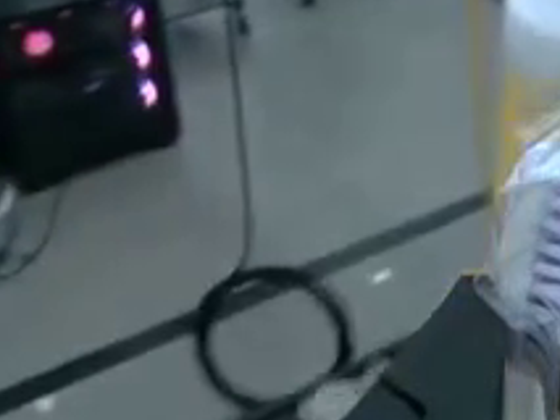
<question>Tell me the distance from the viewpoint to pixel <385, 318>.</question>
<answer>1.78 m</answer>
<question>the depth at pixel <282, 171>?</question>
<answer>2.35 m</answer>
<question>Which of pixel <156, 24> or pixel <345, 347> is the shorter distance from the camera?</question>
<answer>pixel <345, 347></answer>
<question>What's the distance to pixel <545, 368> from the camera position?</question>
<answer>0.09 m</answer>
<question>Is it the case that pixel <161, 389> lies farther from the camera than pixel <51, 132>?</question>
<answer>no</answer>
<question>How far is pixel <545, 368> away from pixel <161, 389>?</question>
<answer>1.64 m</answer>
